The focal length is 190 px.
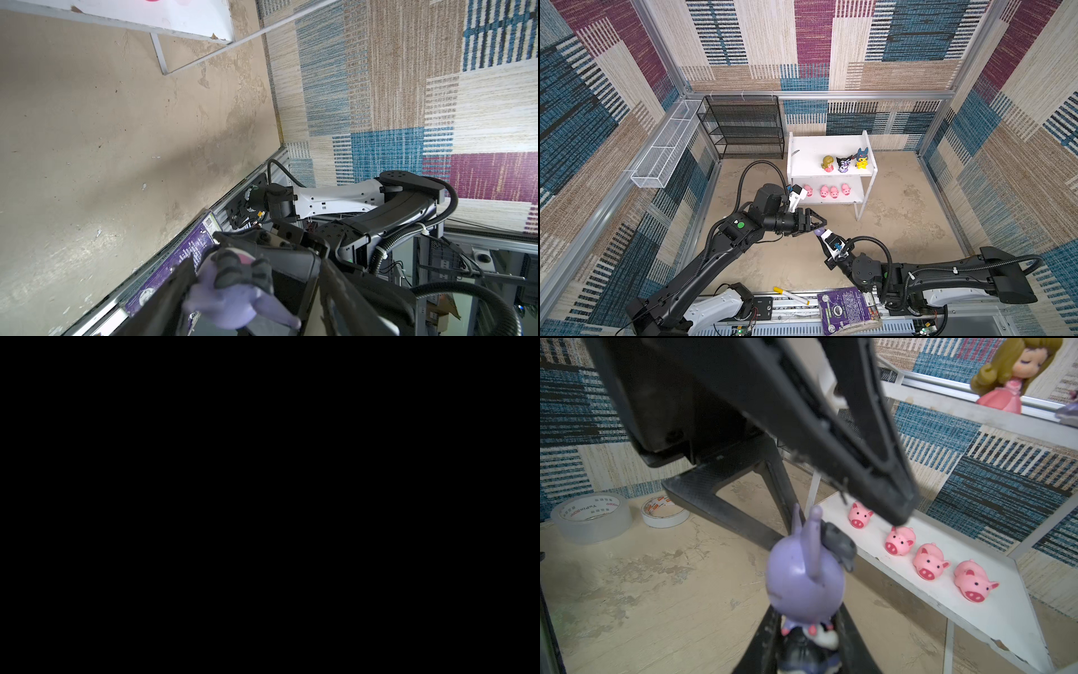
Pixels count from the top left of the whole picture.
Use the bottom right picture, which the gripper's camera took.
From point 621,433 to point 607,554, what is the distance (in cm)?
28.3

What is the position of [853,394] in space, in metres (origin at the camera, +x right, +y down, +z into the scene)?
(0.015, -0.032, 0.059)

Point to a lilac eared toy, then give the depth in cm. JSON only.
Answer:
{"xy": [801, 579], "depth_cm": 6.3}

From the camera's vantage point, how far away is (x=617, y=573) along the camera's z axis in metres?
0.318

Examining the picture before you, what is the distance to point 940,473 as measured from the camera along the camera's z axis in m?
0.565

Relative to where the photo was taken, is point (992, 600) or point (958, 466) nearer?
point (992, 600)

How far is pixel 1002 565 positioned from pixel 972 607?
14.3cm

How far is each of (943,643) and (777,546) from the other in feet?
1.431

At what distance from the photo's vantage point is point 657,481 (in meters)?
0.563

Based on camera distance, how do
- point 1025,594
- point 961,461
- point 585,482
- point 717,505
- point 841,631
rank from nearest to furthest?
point 841,631, point 717,505, point 1025,594, point 585,482, point 961,461

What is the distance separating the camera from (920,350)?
1.646ft

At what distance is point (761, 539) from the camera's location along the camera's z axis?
0.099 metres

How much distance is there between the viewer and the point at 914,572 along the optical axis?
23.3 centimetres

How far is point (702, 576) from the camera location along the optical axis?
1.136ft

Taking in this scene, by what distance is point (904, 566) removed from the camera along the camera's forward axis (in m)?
0.238

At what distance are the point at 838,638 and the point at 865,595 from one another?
361mm

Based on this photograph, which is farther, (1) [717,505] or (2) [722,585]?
(2) [722,585]

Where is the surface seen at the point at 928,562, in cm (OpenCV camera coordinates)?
(14.4, 6.5, 22.3)
